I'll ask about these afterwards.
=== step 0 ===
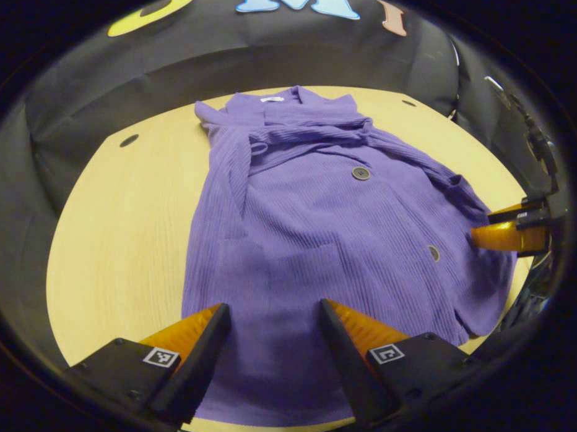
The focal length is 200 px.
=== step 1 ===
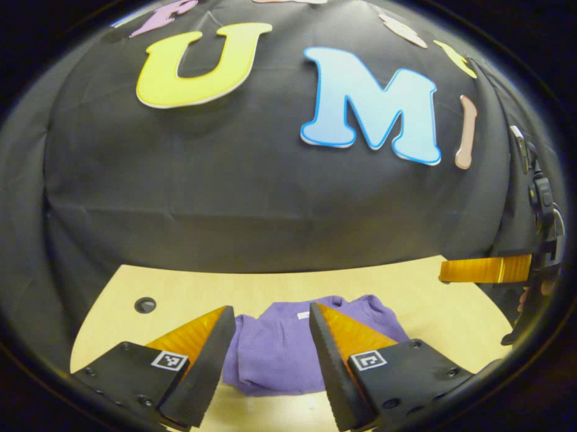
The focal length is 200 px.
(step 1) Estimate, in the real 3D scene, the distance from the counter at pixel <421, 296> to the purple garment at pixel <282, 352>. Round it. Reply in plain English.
They're about 0.43 metres apart.

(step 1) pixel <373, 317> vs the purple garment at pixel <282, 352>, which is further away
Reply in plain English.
It's pixel <373, 317>.

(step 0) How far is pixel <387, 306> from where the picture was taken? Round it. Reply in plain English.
Its depth is about 0.13 metres.

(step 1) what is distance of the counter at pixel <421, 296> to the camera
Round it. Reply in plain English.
0.43 metres.

